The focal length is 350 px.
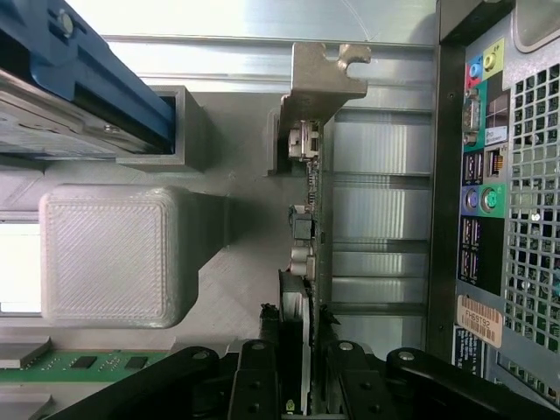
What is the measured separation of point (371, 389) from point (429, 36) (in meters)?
0.209

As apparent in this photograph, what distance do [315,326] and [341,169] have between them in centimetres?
11.2

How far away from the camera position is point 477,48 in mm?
182

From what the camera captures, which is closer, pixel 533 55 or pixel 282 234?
pixel 533 55

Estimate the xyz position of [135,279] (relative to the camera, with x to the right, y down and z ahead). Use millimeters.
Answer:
(-27, 12, 65)

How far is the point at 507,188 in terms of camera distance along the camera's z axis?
15.8cm

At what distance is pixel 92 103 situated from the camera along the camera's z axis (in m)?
0.097

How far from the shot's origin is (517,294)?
150 millimetres

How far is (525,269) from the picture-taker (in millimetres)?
146

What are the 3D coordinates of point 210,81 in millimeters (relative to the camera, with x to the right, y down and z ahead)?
(-42, -81, 209)

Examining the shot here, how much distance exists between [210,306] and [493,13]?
21.3cm

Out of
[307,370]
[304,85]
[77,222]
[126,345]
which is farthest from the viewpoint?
[126,345]

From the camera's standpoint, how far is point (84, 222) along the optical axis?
6.5cm

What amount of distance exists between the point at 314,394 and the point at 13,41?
5.20 inches

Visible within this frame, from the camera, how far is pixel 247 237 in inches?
8.14

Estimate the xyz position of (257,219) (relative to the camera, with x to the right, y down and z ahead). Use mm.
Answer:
(-13, 3, 206)

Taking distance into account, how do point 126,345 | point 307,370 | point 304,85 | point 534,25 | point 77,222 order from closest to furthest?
point 77,222 → point 304,85 → point 307,370 → point 534,25 → point 126,345

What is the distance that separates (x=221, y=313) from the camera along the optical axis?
0.682 feet

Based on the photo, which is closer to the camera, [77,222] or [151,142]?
[77,222]

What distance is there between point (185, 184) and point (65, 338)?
11.8 centimetres

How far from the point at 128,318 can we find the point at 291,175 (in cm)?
14.9

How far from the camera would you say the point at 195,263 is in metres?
0.077

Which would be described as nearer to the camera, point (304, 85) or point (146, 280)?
point (146, 280)
